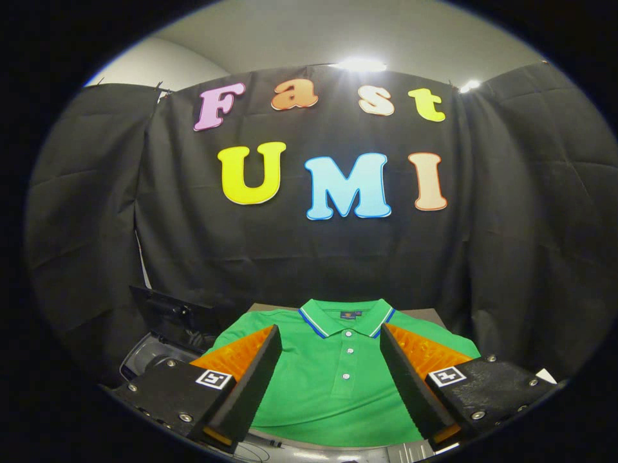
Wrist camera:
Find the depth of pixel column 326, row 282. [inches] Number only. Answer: 35.7
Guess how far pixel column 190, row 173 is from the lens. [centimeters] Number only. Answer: 88.6
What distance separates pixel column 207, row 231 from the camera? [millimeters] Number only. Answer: 916
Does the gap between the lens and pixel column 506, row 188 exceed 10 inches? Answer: yes
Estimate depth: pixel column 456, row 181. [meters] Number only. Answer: 0.738
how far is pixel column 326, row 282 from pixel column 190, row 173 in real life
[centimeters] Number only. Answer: 88.7
